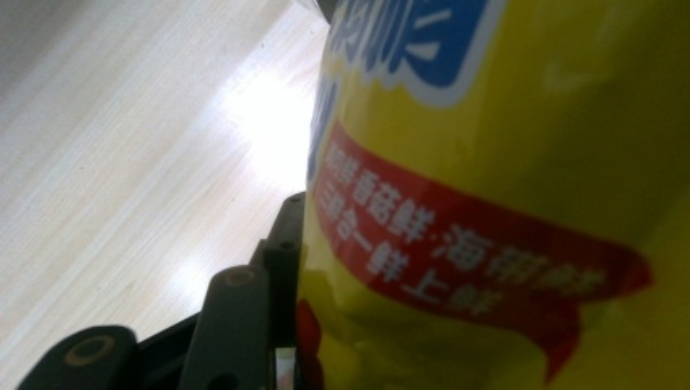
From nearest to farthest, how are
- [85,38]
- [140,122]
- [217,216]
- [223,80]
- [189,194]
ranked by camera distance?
[85,38], [140,122], [223,80], [189,194], [217,216]

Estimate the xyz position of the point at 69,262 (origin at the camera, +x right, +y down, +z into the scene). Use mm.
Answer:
(-167, 41, 214)

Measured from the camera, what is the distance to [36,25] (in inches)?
4.94

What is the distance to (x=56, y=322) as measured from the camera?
0.793 feet

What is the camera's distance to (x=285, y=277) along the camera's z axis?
0.292 feet

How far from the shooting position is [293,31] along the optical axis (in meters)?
0.239

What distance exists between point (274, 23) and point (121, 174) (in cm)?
12.8

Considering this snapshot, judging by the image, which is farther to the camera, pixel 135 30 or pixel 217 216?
pixel 217 216

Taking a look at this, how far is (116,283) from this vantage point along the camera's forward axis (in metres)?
0.266

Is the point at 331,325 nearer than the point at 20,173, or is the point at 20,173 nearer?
the point at 331,325

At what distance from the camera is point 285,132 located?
0.323 m

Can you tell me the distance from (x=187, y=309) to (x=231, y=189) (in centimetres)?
14.1

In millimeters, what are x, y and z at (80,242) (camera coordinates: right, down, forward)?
(-159, 29, 211)

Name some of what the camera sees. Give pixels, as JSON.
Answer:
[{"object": "bag", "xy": [506, 202]}]

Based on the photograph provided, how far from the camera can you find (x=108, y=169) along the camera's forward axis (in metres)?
0.191

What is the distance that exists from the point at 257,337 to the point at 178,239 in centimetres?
26.5

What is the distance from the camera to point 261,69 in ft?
0.782

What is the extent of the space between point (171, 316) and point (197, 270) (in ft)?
0.184
